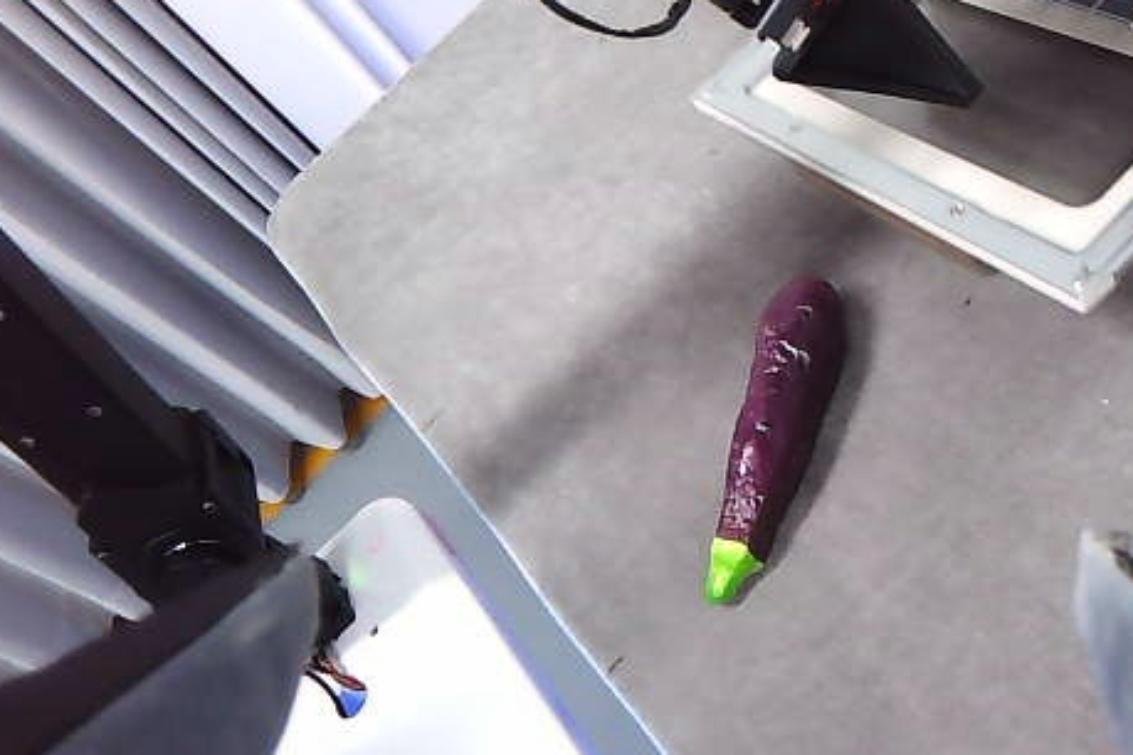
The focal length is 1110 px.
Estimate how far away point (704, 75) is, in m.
0.74
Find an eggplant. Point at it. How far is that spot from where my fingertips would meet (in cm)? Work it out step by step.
Where the fingertips would meet: pixel (712, 570), depth ≈ 13.4 cm
Eggplant: pixel (778, 398), depth ≈ 53.4 cm
Forward = object depth - fingertip depth = 53.4 - 13.4 = 40.0 cm
Right of the fingertips ≈ 3.2 cm
Down from the fingertips ≈ -0.5 cm
Distance = sqrt(forward^2 + right^2 + down^2) = sqrt(40.0^2 + 3.2^2 + (-0.5)^2) = 40.1 cm
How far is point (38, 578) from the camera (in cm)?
166.7
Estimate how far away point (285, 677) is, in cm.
11.8
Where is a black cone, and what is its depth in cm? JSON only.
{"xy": [904, 50], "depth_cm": 46.8}
